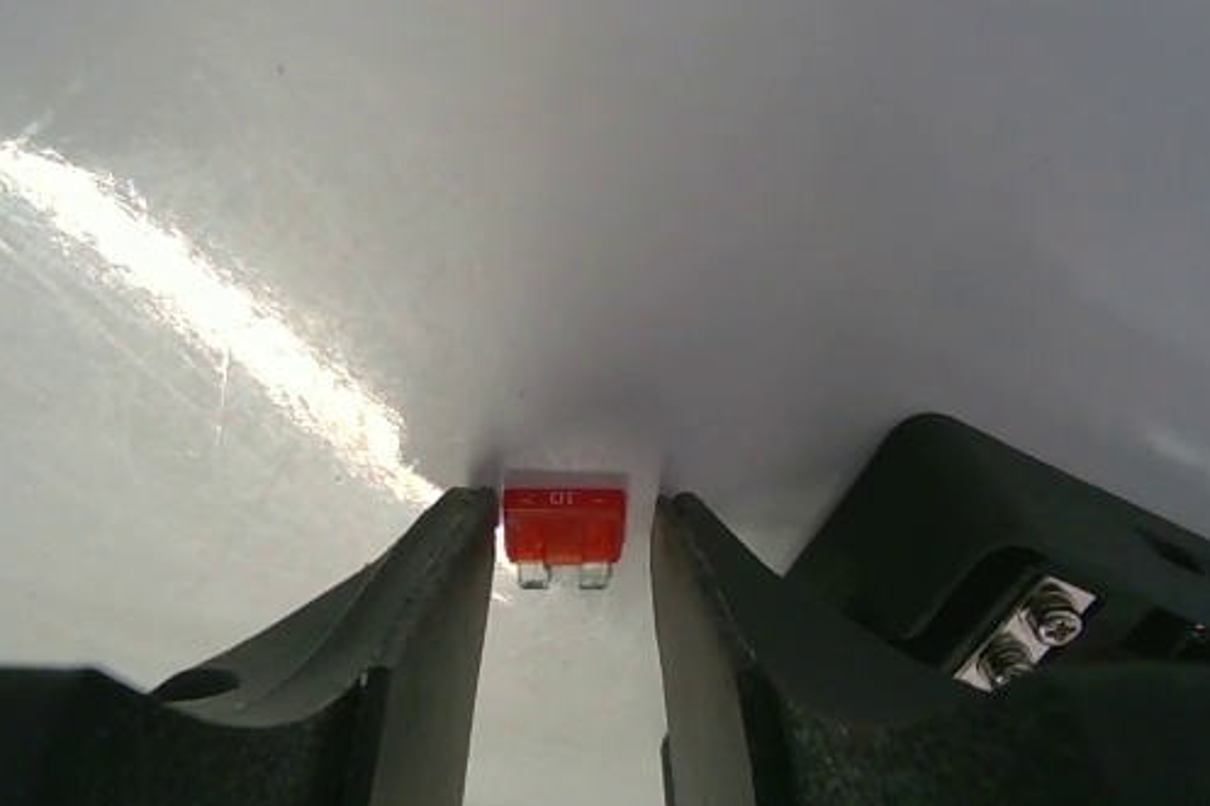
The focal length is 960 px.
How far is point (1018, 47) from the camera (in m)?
0.121
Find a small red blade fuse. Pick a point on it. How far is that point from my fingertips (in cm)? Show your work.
Where the fingertips would meet: at (552, 509), depth ≈ 14.9 cm
Small red blade fuse: at (563, 527), depth ≈ 14.7 cm
Forward = object depth - fingertip depth = 14.7 - 14.9 = -0.2 cm
Right of the fingertips ≈ 0.2 cm
Down from the fingertips ≈ 0.2 cm
Distance = sqrt(forward^2 + right^2 + down^2) = sqrt((-0.2)^2 + 0.2^2 + 0.2^2) = 0.3 cm
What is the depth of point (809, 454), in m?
0.148
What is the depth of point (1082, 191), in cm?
12.9
